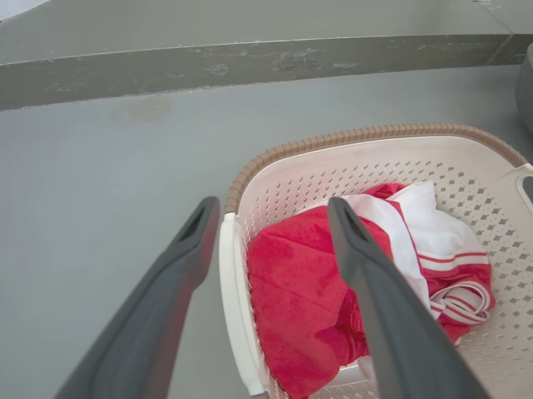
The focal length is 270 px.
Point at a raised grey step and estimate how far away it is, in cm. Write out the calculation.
Pixel: (242, 61)
Endpoints: (221, 44), (225, 85)
Size in the image = sqrt((225 - 221)**2 + (85 - 44)**2) = 41 px
True size ~ 6.8 cm
Distance from the camera = focal length * true size / size in the image = 270 * 6.8 / 41 = 44.8 cm
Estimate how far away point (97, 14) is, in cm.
42.7
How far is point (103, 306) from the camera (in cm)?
29.6
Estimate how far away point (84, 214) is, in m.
0.344
